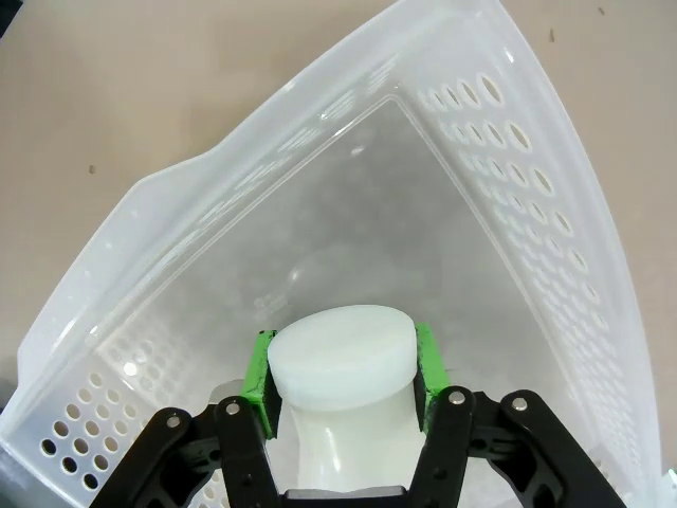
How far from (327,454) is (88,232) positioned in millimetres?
137

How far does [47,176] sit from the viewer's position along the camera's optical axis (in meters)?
0.135

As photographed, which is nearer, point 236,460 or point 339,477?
point 236,460

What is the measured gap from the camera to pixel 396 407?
0.398ft

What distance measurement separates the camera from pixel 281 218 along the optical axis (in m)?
0.145

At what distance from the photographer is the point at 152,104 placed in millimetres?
127

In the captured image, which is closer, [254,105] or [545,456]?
[545,456]

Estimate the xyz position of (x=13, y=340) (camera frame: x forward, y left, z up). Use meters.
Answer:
(0.169, 0.199, -0.047)

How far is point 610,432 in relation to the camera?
0.180 m

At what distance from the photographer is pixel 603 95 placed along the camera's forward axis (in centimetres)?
12.4

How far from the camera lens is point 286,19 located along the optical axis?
11.7cm

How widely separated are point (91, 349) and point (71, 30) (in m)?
0.153

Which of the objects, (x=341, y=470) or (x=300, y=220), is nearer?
(x=341, y=470)

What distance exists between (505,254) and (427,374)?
0.068 metres

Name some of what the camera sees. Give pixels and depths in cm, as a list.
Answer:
- frosted conical flask (339, 356): 12.1 cm

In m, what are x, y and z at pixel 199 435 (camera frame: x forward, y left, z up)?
(0.094, 0.039, -0.048)

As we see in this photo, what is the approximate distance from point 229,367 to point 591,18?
0.747 feet

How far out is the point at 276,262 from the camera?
0.152 m
